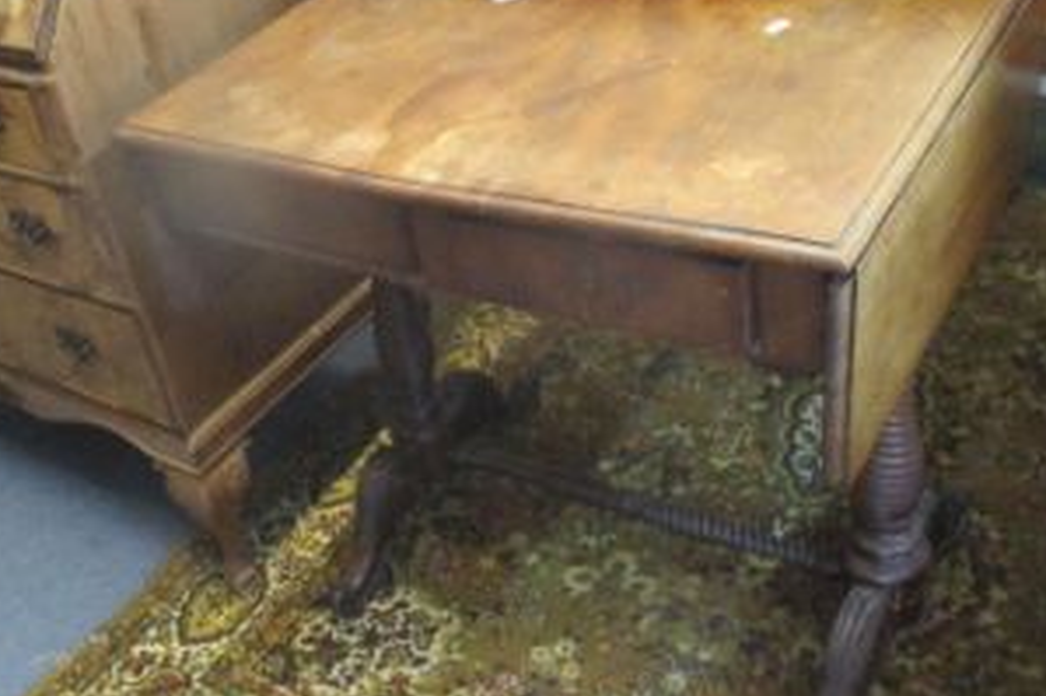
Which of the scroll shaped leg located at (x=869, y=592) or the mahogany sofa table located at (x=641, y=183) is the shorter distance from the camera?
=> the mahogany sofa table
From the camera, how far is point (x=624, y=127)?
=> 190.3cm
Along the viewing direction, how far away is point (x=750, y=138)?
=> 184.1cm
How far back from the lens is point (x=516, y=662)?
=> 231.2cm
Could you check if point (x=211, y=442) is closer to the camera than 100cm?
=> no
